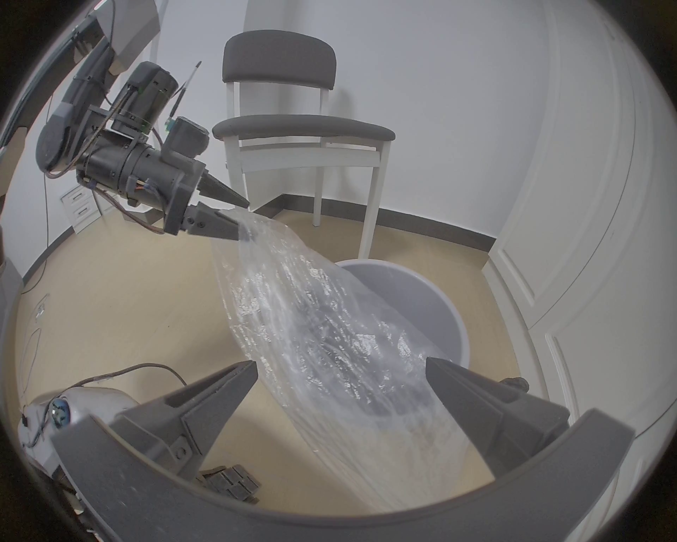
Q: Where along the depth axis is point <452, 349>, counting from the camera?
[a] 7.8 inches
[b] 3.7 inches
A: a
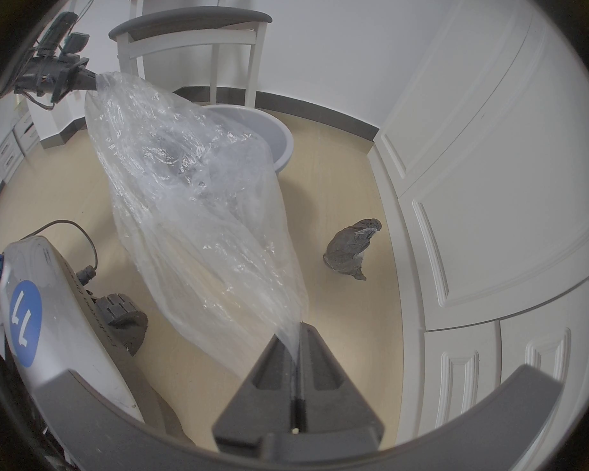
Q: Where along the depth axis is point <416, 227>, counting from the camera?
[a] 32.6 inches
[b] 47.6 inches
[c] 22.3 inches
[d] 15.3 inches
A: d
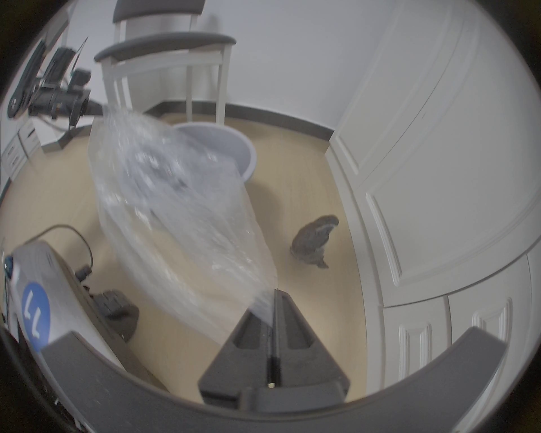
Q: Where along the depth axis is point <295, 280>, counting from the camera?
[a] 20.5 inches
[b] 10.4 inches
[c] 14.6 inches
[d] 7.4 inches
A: c
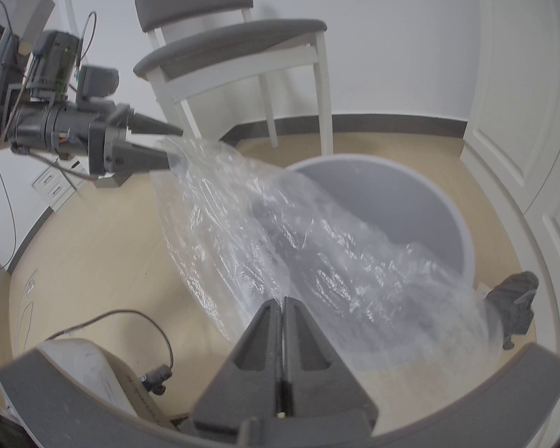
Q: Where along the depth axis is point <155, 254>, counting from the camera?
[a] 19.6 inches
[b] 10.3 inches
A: a
